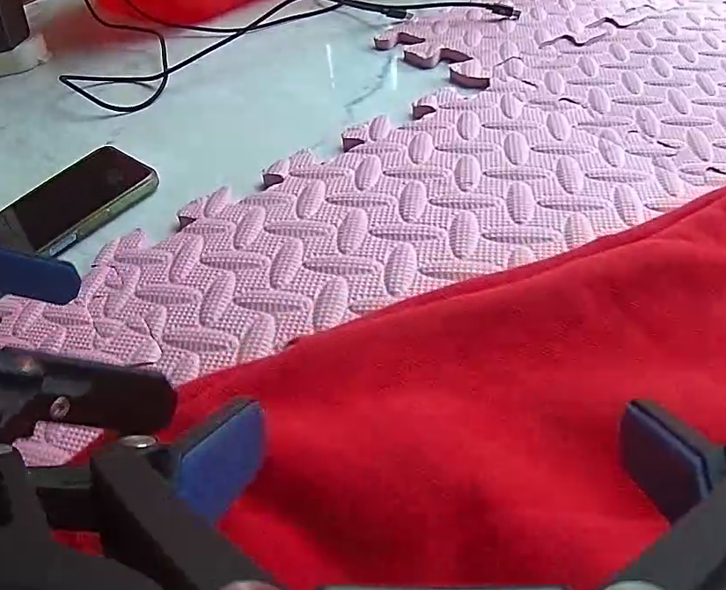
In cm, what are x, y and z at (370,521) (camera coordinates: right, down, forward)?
(0.1, 6.0, 16.7)

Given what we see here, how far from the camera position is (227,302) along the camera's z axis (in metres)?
0.30

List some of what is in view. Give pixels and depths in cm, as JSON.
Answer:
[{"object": "pink mat", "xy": [530, 167], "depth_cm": 34.3}, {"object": "red garment", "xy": [619, 343], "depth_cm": 21.7}]

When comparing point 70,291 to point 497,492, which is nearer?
point 497,492

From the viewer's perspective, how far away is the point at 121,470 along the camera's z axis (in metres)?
0.08

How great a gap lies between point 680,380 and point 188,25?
0.58m

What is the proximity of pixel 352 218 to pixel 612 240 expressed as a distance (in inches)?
5.25

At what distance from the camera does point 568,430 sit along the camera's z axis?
19.2 centimetres

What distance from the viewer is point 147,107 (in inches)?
19.24

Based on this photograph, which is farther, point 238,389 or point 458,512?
point 238,389

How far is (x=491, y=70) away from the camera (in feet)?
1.44

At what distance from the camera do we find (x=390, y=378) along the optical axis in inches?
8.02

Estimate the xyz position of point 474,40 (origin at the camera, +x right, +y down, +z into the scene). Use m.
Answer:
(0.084, -0.197, 0.476)

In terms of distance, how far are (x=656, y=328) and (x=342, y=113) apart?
0.28 metres

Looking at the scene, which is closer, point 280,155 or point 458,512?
point 458,512

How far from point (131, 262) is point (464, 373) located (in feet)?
0.65

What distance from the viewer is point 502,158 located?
352 mm

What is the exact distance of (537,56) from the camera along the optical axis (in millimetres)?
445
